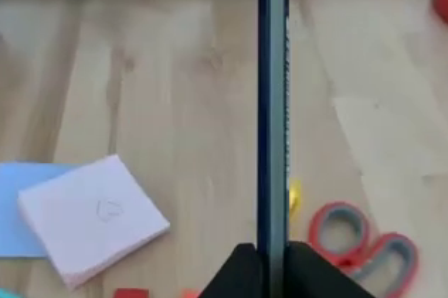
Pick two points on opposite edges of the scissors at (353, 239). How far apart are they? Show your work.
True size ≈ 7.4 cm
Endpoints: (315, 213), (412, 280)
Size in the image = √((412 − 315)² + (280 − 213)²) = 118 px
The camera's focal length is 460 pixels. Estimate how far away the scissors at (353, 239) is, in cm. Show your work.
Distance = focal length × true size / size in the image = 460 × 7.4 / 118 = 28.8 cm
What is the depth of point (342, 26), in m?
0.483
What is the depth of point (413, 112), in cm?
39.8
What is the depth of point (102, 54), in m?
0.445
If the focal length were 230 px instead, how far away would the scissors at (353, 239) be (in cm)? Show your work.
Distance = focal length × true size / size in the image = 230 × 7.4 / 118 = 14.4 cm
